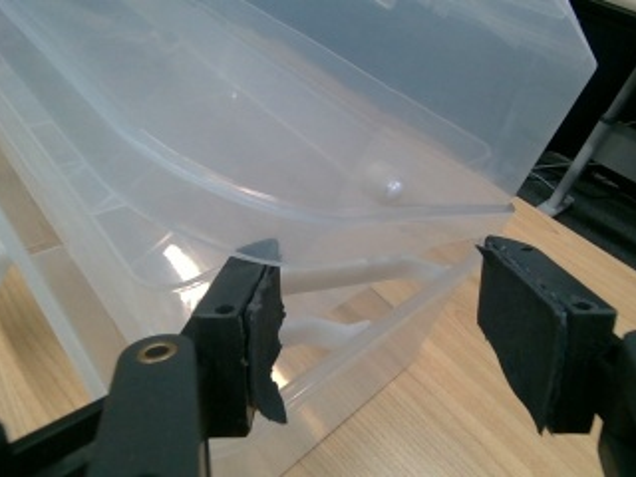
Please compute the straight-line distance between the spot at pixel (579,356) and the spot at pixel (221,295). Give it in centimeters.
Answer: 6.2 cm.
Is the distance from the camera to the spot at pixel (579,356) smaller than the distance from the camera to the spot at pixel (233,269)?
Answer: Yep.
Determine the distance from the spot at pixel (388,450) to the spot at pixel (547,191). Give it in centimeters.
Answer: 175.1 cm.
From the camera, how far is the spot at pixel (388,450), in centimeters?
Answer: 22.5 cm.
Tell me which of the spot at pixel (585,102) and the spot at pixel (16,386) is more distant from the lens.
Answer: The spot at pixel (585,102).
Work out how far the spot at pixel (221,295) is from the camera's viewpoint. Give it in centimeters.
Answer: 7.9 cm.
